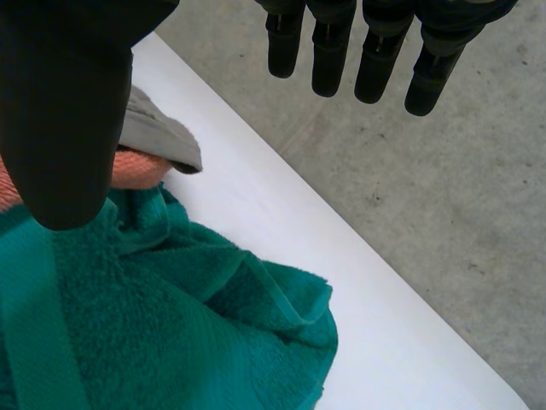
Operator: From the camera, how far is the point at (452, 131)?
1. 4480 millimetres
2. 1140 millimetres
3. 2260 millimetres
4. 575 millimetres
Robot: 4
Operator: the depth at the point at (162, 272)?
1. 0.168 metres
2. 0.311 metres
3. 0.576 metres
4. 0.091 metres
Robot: 1
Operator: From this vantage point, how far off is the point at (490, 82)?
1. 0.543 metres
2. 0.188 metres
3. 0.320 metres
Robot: 1
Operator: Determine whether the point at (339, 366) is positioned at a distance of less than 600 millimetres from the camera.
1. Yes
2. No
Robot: 1
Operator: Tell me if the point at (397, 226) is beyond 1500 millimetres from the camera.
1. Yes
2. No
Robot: 2
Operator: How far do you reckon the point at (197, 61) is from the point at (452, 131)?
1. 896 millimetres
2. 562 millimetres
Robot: 2
